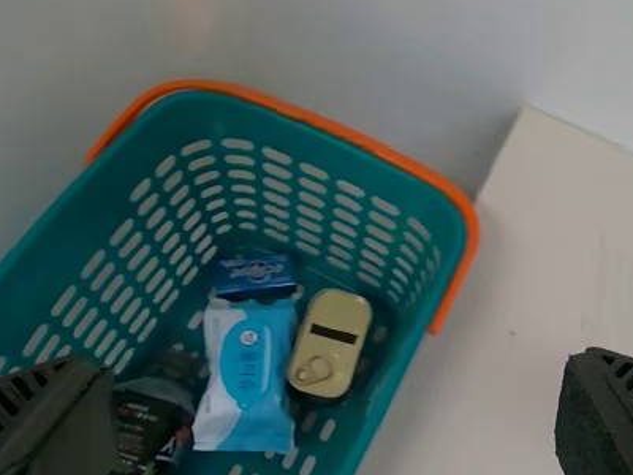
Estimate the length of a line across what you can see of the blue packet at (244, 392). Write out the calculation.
Real size ≈ 13.7 cm
Edge pixels: (243, 450), (247, 301)
Apparent size = √((247 - 243)² + (450 - 301)²) = 149 px
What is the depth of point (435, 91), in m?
0.60
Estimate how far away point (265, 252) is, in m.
0.62
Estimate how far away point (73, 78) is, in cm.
54.9
